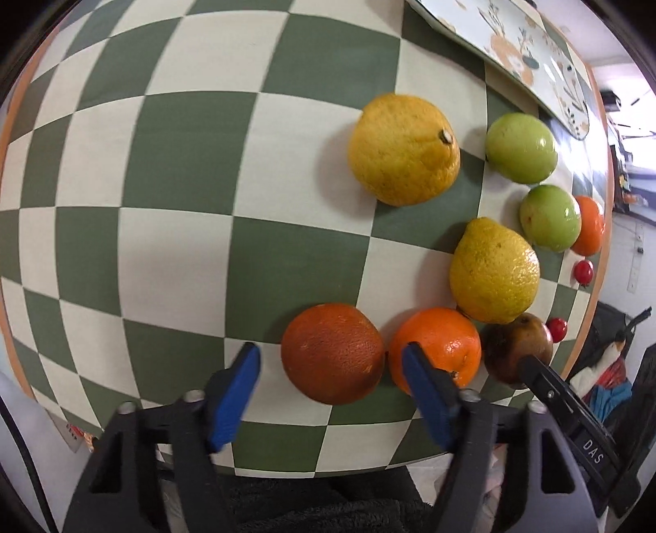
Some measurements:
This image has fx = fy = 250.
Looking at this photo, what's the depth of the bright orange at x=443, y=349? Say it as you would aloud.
One hundred twenty-three millimetres
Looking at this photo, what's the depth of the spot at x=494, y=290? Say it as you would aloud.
One hundred fifteen millimetres
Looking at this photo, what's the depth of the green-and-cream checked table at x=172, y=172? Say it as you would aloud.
One hundred four millimetres
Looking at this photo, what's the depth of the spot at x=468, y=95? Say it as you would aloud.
One hundred nineteen millimetres
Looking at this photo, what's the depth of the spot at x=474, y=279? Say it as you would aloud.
One hundred twenty-one millimetres
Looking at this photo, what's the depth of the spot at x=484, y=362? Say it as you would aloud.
One hundred seventy-nine millimetres
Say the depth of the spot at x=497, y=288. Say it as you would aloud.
One hundred thirteen millimetres
